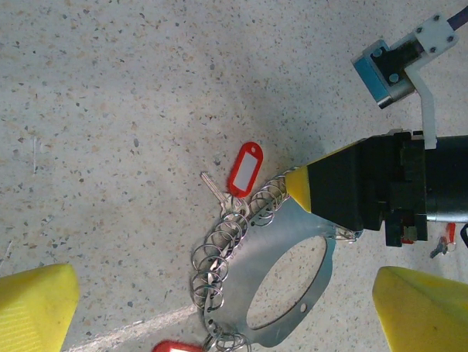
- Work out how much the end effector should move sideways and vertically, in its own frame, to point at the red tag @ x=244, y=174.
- right 1.5 centimeters, down 4.2 centimeters
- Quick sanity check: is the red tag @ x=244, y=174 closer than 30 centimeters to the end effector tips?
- yes
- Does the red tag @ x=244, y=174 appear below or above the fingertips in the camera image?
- above
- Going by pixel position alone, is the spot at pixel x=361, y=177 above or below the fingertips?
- above
